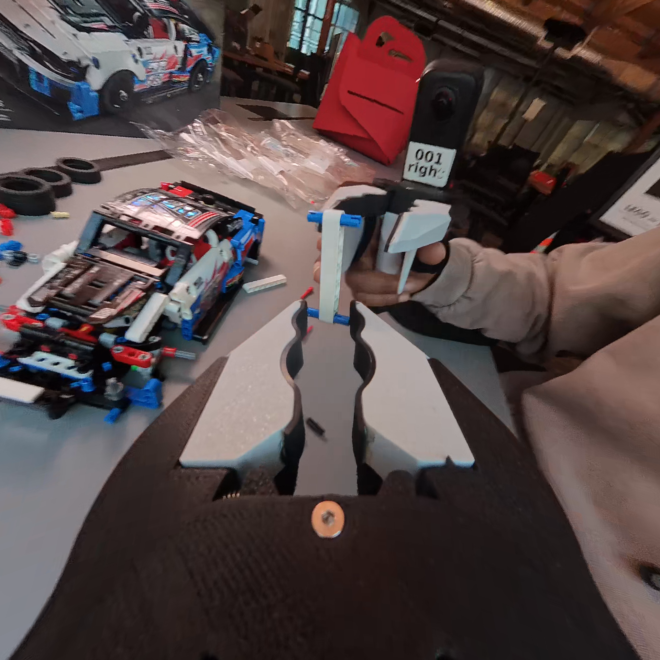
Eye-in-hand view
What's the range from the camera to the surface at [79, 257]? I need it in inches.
approx. 7 inches
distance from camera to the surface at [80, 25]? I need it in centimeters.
approx. 37 centimeters
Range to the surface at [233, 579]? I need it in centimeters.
approx. 4 centimeters
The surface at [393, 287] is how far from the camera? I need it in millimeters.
approx. 251 millimeters
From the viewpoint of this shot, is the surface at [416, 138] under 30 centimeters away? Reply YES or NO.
YES
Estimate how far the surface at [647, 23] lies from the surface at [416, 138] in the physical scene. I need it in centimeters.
approx. 695 centimeters
